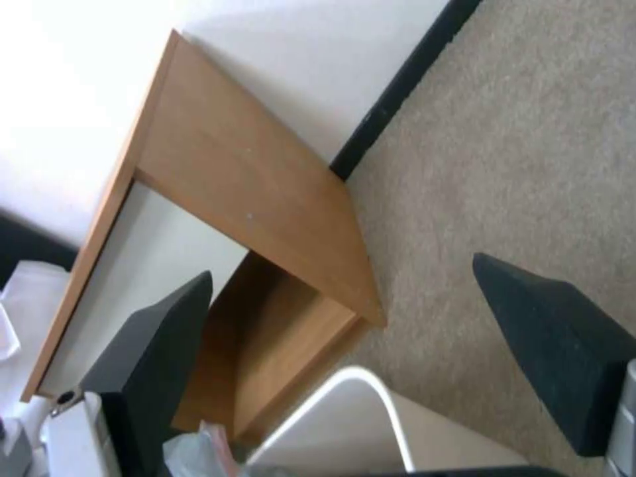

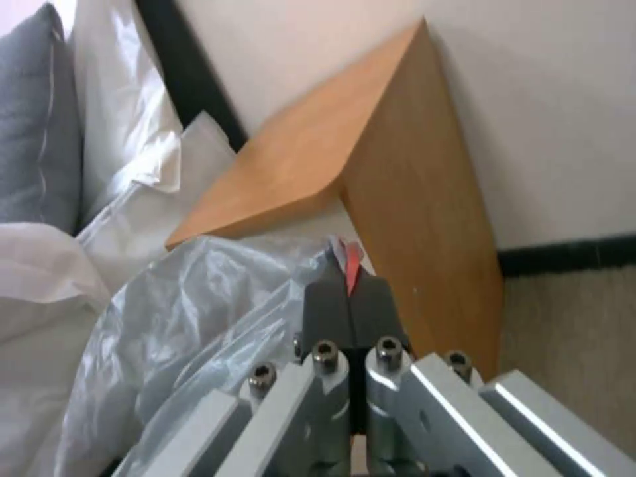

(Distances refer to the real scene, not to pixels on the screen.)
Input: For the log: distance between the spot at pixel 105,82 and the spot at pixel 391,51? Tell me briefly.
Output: Approximately 22.0 in.
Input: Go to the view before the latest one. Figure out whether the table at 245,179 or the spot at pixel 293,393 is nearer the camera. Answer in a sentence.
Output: It looks like the table at 245,179 is nearer.
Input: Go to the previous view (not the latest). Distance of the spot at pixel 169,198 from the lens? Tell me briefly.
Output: Estimated at 14.1 in.
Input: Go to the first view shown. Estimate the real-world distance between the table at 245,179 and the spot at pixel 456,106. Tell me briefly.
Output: Roughly 16.2 in.
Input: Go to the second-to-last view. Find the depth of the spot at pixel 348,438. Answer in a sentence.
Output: The spot at pixel 348,438 sits about 13.2 in away.
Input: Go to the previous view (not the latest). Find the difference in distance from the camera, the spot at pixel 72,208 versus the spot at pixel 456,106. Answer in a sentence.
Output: That's about 3.7 in.
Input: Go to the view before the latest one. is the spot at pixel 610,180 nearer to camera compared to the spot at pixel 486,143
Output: yes
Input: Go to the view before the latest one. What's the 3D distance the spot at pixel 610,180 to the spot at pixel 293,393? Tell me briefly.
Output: Roughly 22.5 in.
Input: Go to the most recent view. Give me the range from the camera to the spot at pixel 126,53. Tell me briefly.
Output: Depth: 25.4 in.
